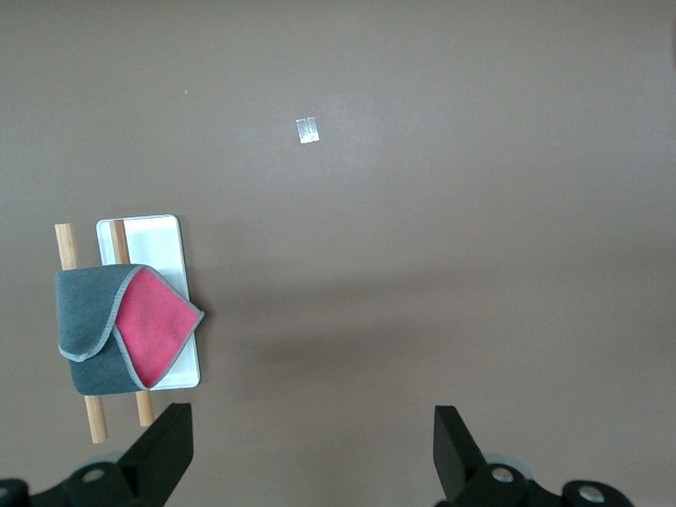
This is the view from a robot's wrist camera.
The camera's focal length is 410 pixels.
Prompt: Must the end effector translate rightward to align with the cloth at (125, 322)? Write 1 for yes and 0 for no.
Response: 0

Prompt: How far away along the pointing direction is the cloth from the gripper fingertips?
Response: about 27.5 cm

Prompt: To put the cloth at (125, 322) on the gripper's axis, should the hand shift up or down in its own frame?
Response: down

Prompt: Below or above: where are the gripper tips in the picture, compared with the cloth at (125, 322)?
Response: below

